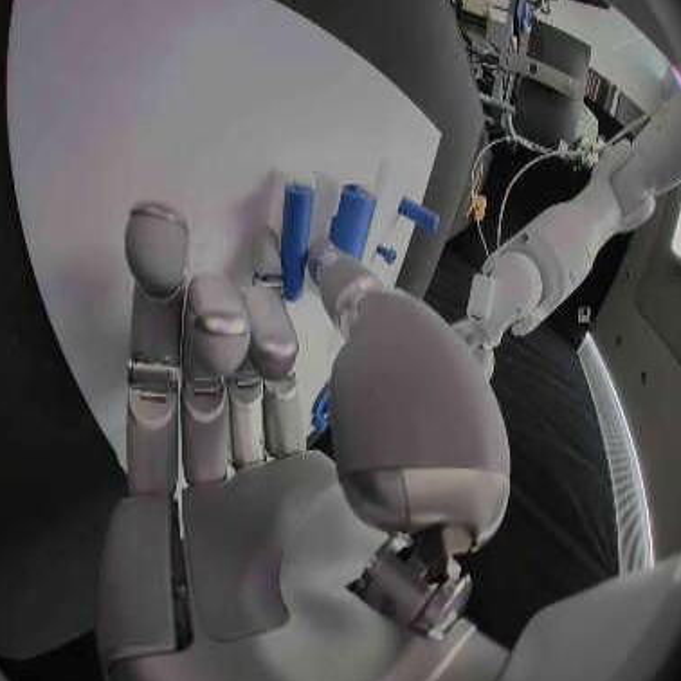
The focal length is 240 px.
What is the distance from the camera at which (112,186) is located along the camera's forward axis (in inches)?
2.05

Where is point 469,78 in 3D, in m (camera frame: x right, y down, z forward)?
(0.231, -0.335, 0.283)

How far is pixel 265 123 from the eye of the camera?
0.090 meters

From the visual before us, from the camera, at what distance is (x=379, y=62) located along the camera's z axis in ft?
0.418

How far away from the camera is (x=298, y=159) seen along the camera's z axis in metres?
0.116

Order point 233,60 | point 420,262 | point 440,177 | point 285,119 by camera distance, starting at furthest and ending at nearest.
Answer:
point 420,262, point 440,177, point 285,119, point 233,60

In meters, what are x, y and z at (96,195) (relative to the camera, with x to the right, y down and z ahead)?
(-0.081, -0.039, 0.048)

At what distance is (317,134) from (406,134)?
12.5 centimetres

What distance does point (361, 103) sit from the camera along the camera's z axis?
0.433 feet

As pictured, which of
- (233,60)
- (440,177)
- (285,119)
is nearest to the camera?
(233,60)

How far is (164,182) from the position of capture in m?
0.068

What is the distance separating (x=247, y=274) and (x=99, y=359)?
0.281 feet

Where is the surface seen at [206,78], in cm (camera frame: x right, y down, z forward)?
(-4.8, -7.9, 6.0)

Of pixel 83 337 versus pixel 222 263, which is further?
pixel 222 263

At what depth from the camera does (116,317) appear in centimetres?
7.4

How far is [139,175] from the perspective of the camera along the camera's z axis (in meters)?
0.059

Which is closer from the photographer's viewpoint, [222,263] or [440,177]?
[222,263]

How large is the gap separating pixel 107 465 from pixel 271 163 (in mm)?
171

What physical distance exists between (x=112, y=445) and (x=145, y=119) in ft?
0.446

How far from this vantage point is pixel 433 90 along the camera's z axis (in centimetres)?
20.8

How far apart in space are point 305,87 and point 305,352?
17.4 centimetres

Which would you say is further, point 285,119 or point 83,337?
point 285,119

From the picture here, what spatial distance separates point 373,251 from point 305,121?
14.7 cm
